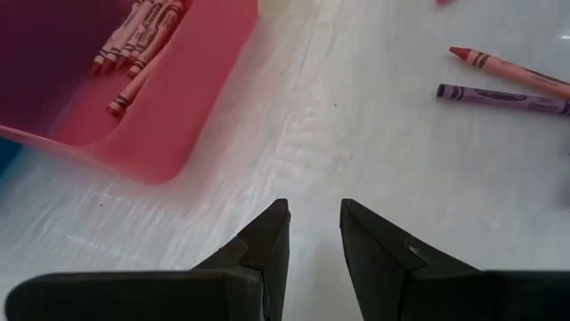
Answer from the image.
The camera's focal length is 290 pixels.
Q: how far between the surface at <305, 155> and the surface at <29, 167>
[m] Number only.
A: 0.192
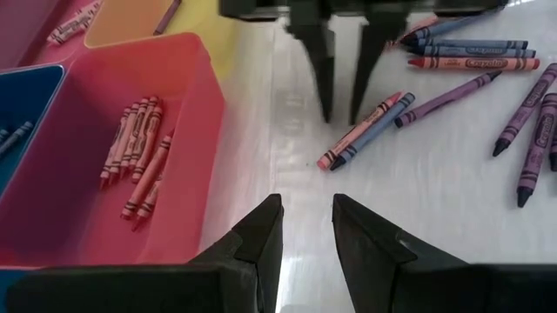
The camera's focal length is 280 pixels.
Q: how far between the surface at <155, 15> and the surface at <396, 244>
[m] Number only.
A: 0.387
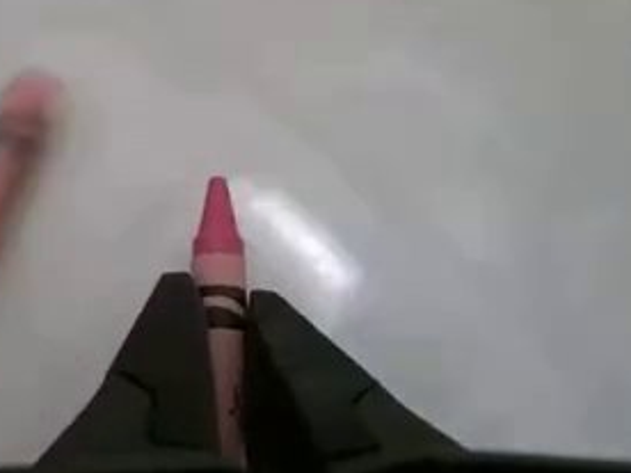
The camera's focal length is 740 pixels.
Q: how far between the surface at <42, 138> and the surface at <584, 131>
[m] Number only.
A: 0.104
